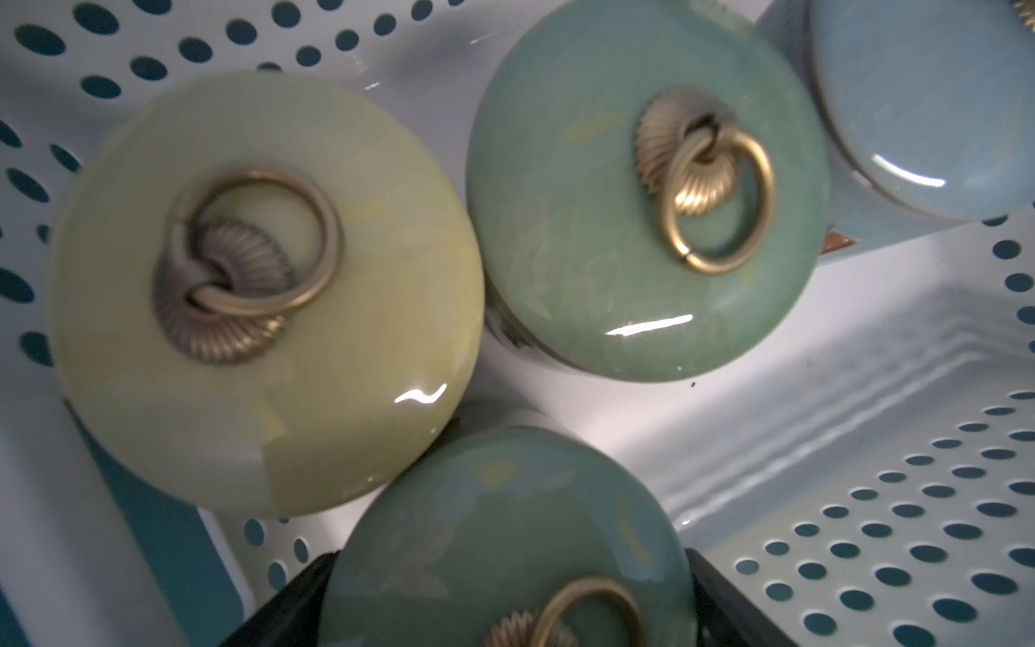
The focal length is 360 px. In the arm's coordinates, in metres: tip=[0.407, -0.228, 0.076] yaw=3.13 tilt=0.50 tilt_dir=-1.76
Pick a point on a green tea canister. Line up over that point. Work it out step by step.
Green tea canister: pixel (505, 538)
Going straight down, the gripper lands at: (511, 554)
Gap right in the picture ≈ -0.004 m
Gap up in the picture ≈ 0.018 m
Picture right, in the arm's axes = (cos(yaw), sin(yaw)) = (cos(3.13), sin(3.13)) = (-1.000, 0.012)
Picture up, in the arm's axes = (-sin(yaw), cos(yaw)) = (-0.012, -1.000)
Move = gap right × picture right + gap up × picture up = -0.004 × (-1.000, 0.012) + 0.018 × (-0.012, -1.000) = (0.004, -0.018) m
Target = tip + move = (0.407, -0.228) + (0.004, -0.018) = (0.411, -0.246) m
Length of the move = √(0.004² + (-0.018)²) = 0.018 m
Already lined up (within 0.02 m)? 0.018 < 0.02, so yes
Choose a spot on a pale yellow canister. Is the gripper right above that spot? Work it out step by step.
Pale yellow canister: pixel (264, 290)
Going straight down, the gripper lands at: (511, 554)
Gap right in the picture ≈ -0.043 m
Gap up in the picture ≈ 0.059 m
Picture right, in the arm's axes = (cos(yaw), sin(yaw)) = (cos(3.13), sin(3.13)) = (-1.000, 0.012)
Picture up, in the arm's axes = (-sin(yaw), cos(yaw)) = (-0.012, -1.000)
Move = gap right × picture right + gap up × picture up = -0.043 × (-1.000, 0.012) + 0.059 × (-0.012, -1.000) = (0.042, -0.060) m
Target = tip + move = (0.407, -0.228) + (0.042, -0.060) = (0.449, -0.288) m
Length of the move = √(0.042² + (-0.060)²) = 0.073 m
Lined up (within 0.02 m)? 0.073 ≥ 0.02, so no
